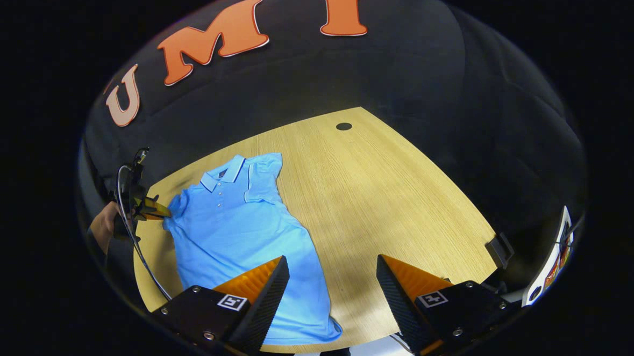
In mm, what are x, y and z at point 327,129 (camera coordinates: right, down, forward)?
(35, -187, 556)

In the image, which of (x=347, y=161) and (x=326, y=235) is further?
(x=347, y=161)

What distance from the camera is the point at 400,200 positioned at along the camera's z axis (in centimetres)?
30.9

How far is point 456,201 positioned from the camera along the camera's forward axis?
27.1cm

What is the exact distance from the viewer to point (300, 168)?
43.6 centimetres

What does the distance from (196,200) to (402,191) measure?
543 mm

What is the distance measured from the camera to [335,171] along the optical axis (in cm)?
40.4

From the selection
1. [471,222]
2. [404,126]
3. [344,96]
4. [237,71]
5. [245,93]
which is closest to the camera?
[471,222]

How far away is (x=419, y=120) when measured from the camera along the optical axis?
2.010 ft

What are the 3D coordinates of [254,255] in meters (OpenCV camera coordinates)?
(-0.119, 0.162, 0.275)

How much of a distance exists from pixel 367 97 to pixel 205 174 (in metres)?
0.670

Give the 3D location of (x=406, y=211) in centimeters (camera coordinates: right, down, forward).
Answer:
(17.0, 7.1, 28.9)

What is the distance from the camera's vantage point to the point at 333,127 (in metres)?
0.558

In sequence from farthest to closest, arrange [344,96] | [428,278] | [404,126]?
[404,126]
[344,96]
[428,278]

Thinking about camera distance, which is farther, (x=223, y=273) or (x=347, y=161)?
(x=347, y=161)

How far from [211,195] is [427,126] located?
34.19 inches

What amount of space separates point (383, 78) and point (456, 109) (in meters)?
0.342

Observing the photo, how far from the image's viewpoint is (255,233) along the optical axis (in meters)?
0.311

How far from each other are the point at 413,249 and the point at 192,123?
741 mm

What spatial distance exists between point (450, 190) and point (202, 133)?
0.782 metres

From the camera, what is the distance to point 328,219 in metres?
0.313

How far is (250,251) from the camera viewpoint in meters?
0.282

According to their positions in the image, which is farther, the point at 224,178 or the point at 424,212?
the point at 224,178
